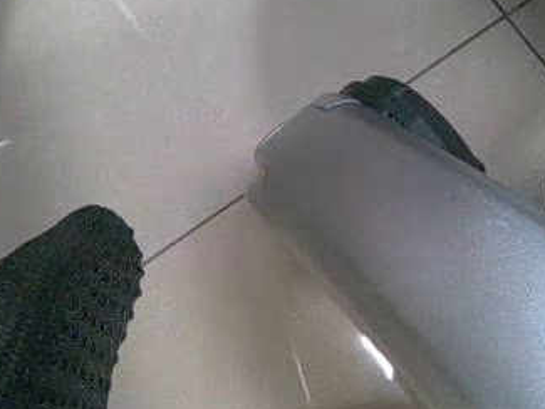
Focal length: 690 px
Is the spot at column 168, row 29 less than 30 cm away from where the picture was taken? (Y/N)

N

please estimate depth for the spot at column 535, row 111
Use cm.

58.6 cm

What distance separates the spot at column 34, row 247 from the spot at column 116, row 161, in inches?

21.7 in

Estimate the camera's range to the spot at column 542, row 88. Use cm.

58.8 cm

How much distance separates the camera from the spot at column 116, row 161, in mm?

620 mm

